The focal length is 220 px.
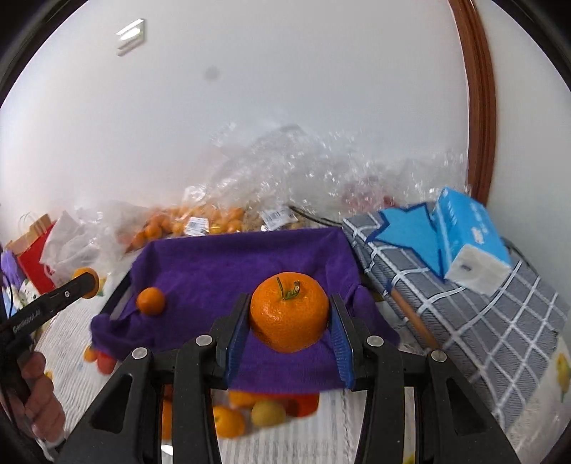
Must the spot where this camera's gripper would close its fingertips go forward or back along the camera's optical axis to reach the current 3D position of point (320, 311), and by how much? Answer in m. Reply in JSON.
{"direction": "back", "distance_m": 0.024}

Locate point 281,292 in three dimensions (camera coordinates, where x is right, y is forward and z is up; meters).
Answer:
(-0.004, 0.110, -0.025)

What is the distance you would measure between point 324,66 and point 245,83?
16.0cm

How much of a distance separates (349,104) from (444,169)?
259 mm

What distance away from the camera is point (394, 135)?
38.8cm

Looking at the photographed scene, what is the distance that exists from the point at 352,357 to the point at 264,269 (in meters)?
0.24

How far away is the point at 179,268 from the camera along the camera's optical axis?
324 mm

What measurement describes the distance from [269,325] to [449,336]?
15.5 cm

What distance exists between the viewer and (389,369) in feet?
0.20

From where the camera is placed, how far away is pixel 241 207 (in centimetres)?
40.7

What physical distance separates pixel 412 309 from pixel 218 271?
25.9 cm

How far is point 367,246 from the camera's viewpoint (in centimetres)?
24.6

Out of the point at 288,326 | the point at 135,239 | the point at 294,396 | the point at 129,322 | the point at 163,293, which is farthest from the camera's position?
the point at 135,239

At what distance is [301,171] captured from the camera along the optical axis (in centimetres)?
39.8

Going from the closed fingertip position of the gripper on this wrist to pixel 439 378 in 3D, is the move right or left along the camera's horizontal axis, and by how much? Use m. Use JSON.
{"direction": "right", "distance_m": 0.051}

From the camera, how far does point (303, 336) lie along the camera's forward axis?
0.10 meters

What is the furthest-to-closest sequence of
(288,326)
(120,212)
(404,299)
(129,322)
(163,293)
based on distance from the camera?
(120,212) > (163,293) > (129,322) > (404,299) > (288,326)

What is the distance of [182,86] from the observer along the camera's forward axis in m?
0.34

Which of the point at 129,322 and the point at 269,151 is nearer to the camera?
the point at 129,322

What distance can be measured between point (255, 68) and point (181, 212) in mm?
338

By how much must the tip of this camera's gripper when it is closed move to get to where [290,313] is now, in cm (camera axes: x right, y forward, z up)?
(-0.1, -2.8, 0.3)

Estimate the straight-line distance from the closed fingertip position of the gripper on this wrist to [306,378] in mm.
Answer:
77

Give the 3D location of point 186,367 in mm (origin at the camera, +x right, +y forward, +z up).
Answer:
(-35, 60, -42)

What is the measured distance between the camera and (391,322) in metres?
0.21

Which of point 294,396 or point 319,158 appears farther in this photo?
point 319,158

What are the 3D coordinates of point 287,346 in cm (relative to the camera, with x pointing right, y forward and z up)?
(-0.1, 10.0, -5.1)

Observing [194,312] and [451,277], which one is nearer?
[451,277]
